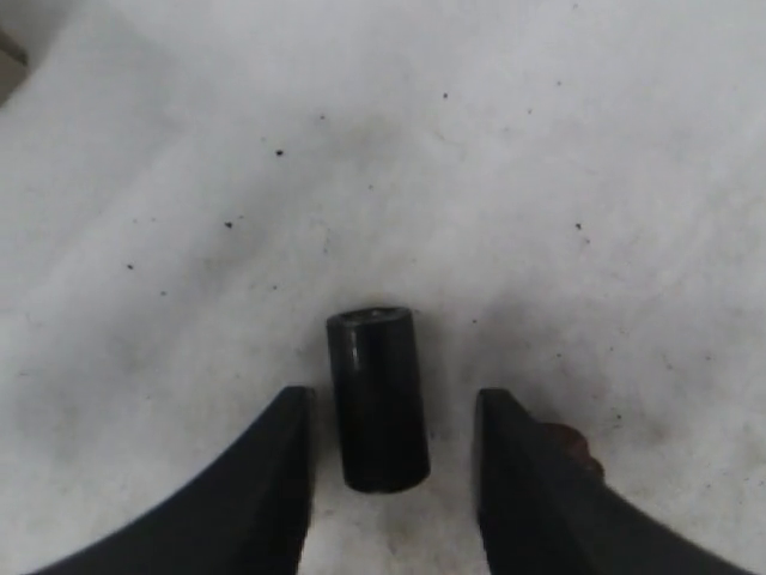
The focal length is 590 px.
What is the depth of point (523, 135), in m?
0.137
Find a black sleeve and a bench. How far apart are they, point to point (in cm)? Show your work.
Black sleeve: at (377, 361), depth ≈ 12.0 cm
Bench: at (539, 144), depth ≈ 13.7 cm
Gap across the image ≈ 6.0 cm
Depth gap = 13.7 - 12.0 = 1.7 cm
Total distance = √(gap across the image² + depth gap²) = √(6.0² + 1.7²) = 6.2 cm
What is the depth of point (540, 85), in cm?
13.7
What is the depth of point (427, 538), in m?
0.138
